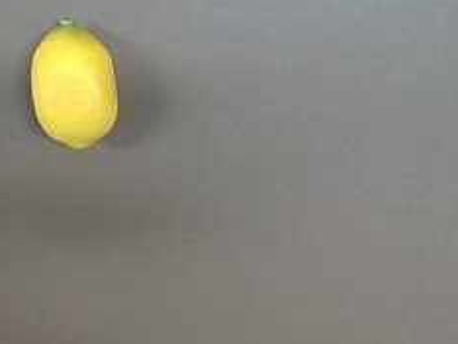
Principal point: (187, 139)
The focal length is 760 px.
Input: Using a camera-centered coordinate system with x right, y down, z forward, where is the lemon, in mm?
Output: [-80, -49, 529]
